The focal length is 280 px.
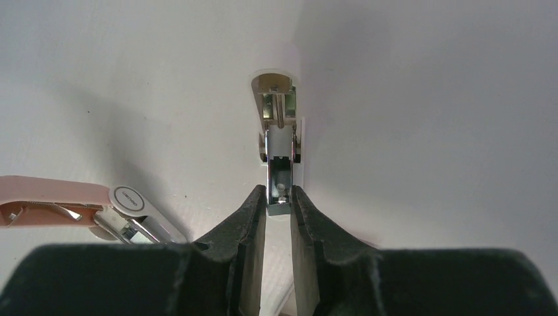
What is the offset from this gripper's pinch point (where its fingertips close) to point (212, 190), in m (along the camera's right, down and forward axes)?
(-0.044, 0.005, 0.040)

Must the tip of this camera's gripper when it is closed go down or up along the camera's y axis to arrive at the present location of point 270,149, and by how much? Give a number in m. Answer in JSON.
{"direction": "up", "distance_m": 0.022}

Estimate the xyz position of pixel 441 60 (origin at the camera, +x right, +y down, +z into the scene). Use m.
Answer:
(0.096, -0.059, 0.169)

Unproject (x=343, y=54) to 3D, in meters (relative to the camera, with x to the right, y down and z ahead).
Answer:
(0.038, -0.063, 0.172)

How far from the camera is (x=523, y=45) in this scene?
0.165 meters

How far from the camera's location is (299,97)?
0.580 ft

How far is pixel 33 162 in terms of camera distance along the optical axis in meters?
0.194

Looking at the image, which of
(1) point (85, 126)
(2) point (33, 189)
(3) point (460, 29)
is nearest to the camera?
(2) point (33, 189)

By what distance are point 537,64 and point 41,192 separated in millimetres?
281

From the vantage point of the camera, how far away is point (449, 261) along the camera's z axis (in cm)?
3.3

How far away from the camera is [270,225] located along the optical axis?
0.623ft

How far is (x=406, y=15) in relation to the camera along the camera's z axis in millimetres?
166

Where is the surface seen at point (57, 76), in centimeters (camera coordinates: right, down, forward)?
(-14.8, -5.4, 18.5)

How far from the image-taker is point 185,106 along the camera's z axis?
0.182 meters

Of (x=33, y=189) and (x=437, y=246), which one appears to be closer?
(x=33, y=189)

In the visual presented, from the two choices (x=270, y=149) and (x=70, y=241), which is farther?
(x=70, y=241)

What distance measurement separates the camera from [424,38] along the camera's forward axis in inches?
6.60

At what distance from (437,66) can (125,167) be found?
21.1cm

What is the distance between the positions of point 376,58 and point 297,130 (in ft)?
0.212

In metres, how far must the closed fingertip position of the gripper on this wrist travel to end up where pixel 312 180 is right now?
0.041

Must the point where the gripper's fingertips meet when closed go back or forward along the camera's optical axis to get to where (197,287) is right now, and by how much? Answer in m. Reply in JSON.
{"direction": "back", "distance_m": 0.114}

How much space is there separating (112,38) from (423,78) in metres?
0.197

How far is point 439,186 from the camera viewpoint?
0.589 feet

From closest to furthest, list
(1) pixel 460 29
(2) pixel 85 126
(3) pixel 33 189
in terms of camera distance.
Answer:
(3) pixel 33 189, (1) pixel 460 29, (2) pixel 85 126

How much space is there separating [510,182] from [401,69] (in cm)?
10.0

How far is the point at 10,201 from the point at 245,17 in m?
0.152

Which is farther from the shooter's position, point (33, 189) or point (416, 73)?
point (416, 73)
